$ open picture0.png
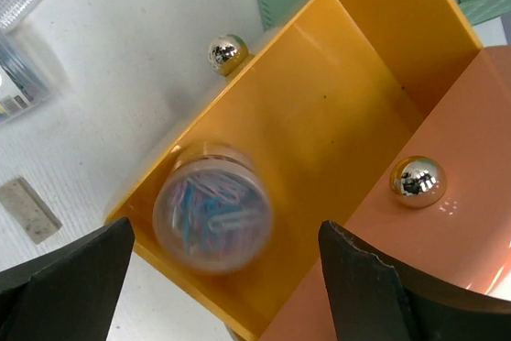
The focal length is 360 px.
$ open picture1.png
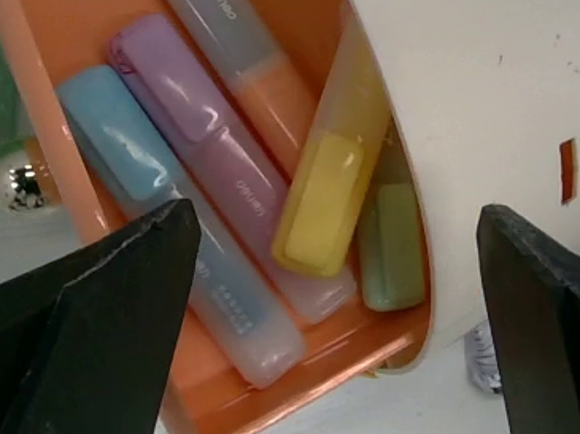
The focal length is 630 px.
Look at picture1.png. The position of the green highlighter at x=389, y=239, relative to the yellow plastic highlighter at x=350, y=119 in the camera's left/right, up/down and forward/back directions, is 0.013 meters right, 0.040 meters down and 0.020 meters forward.
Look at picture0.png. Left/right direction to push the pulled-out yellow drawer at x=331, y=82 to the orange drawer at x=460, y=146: right.
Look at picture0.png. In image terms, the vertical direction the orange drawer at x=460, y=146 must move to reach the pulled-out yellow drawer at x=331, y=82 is up.
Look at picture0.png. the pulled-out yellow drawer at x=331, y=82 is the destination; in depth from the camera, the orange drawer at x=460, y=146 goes farther
